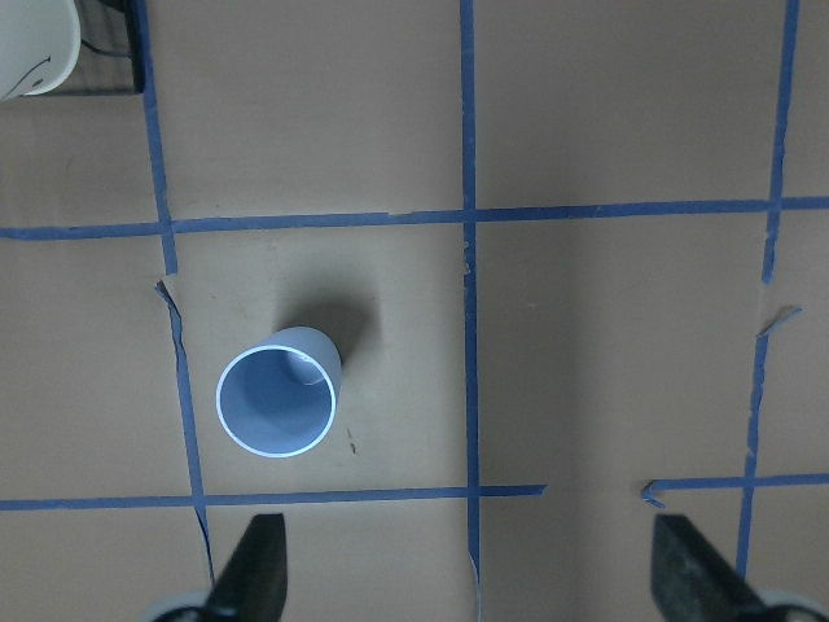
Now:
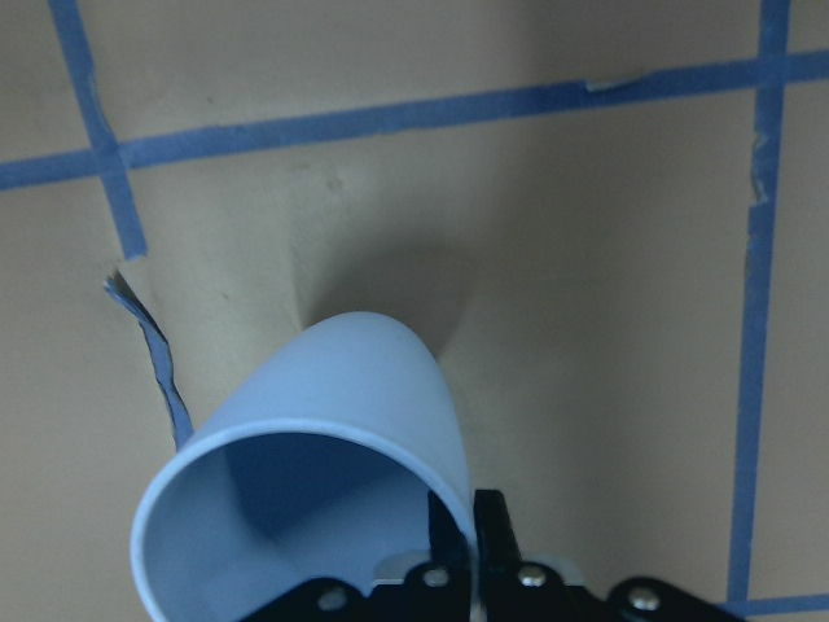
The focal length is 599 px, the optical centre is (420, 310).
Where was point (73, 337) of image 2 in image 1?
[133, 312]
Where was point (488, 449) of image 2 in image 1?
[340, 388]
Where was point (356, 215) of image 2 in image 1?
[280, 263]
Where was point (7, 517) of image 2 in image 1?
[77, 410]
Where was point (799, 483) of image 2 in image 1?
[500, 420]
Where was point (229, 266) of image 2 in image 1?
[217, 282]
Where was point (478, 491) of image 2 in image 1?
on the gripper
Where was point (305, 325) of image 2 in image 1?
[252, 315]
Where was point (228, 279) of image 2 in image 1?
[216, 289]
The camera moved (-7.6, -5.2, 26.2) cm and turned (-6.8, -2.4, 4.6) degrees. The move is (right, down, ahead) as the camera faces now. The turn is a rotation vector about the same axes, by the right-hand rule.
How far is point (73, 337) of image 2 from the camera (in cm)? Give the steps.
Same point in image 1: (133, 312)
Lens distortion: small
Corrected for the turn = (133, 312) rotated by (6.8, 2.4, -4.6) degrees = (160, 263)
Disparity in x = 160 - 73 = 87 px
Pixels from centre = 160 - 420 = -260 px
Depth = (focal length × move right - pixels from centre × move ahead) / disparity = (599 × (-7.6) - (-260) × 26.2) / 87 = (-4552.4 - (-6812)) / 87 = 2259.6 / 87 = 26.0 cm
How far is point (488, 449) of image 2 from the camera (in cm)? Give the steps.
Same point in image 1: (340, 388)
Lens distortion: small
Corrected for the turn = (340, 388) rotated by (6.8, 2.4, -4.6) degrees = (370, 321)
Disparity in y = 321 - 449 = -128 px
Pixels from centre = 321 - 310 = 11 px
Depth = (focal length × move down - pixels from centre × move ahead) / disparity = (599 × (-5.2) - 11 × 26.2) / (-128) = (-3114.8 - 288.2) / (-128) = -3403 / (-128) = 26.6 cm
